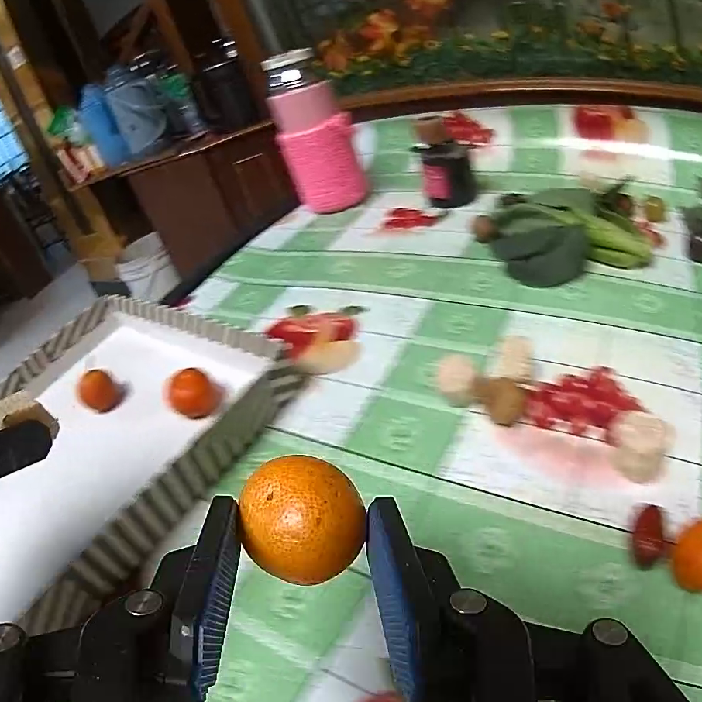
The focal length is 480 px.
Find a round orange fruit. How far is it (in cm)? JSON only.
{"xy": [189, 390], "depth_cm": 29.7}
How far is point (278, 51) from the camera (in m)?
1.214
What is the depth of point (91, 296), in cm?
273.2
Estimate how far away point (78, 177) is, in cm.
174.3
